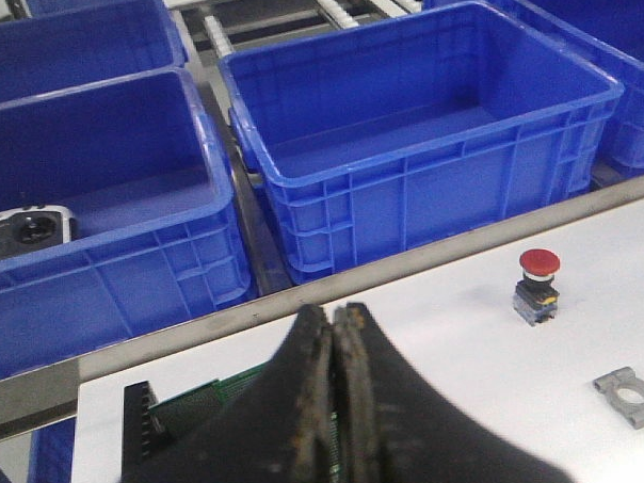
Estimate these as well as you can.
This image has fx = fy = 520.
sensor-to-surface at 565,71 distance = 26.2 inches
sensor-to-surface at 599,396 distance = 19.3 inches
sensor-to-surface at 17,358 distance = 21.9 inches
sensor-to-surface at 515,108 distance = 31.2 inches
